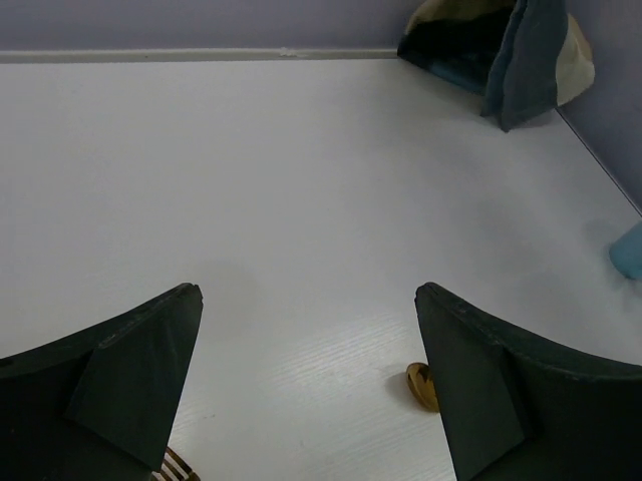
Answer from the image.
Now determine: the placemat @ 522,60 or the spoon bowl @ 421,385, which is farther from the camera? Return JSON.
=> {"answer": "placemat"}
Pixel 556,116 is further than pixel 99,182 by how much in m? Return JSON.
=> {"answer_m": 0.323}
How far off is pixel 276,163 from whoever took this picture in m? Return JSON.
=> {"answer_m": 0.491}
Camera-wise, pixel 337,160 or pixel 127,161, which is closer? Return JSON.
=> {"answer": "pixel 127,161"}
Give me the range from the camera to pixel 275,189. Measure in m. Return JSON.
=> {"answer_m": 0.471}
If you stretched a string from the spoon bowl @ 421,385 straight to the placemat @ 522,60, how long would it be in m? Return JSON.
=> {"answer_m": 0.528}
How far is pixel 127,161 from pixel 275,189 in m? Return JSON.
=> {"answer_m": 0.167}
